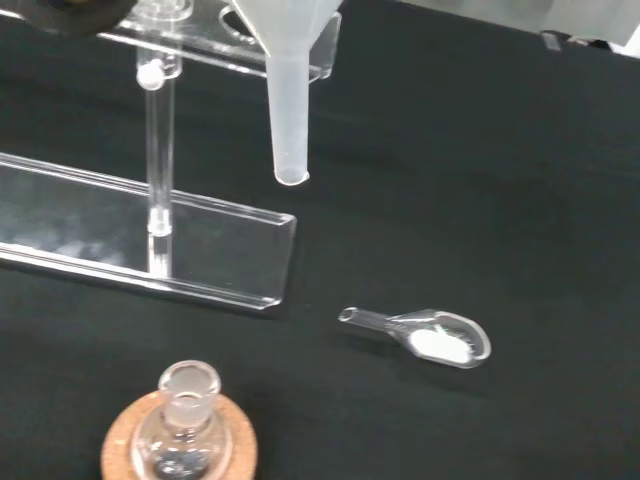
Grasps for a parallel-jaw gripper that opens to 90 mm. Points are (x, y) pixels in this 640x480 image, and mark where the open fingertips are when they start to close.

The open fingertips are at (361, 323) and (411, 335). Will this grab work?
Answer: No

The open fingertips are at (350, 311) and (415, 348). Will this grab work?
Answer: No

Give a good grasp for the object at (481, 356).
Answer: [[398, 305], [400, 361]]

